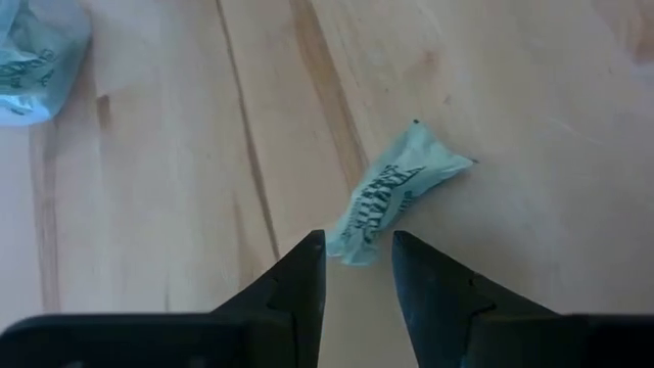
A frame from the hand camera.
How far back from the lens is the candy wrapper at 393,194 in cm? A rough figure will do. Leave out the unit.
11

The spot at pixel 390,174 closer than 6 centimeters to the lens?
no

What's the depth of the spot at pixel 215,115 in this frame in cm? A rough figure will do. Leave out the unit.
15

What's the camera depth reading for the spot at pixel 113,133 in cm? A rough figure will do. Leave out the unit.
17

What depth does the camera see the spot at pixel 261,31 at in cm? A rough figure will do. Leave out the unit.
15

